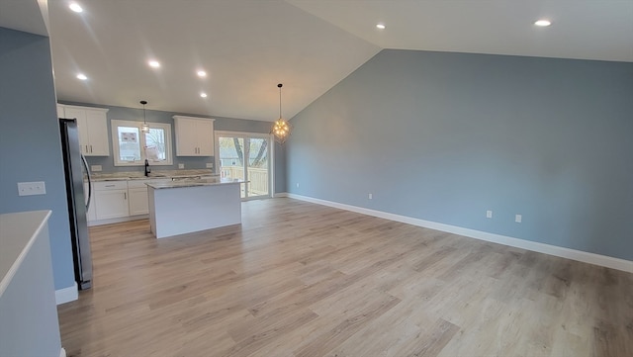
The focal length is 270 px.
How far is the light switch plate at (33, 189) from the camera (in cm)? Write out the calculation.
Endpoints: (17, 189), (45, 187)
True size ≈ 24.7 cm
Size in pixels = √((45 − 17)² + (189 − 187)²) = 28 px
Depth = focal length × true size ÷ size in pixels = 270 × 24.7 ÷ 28 = 238.2 cm
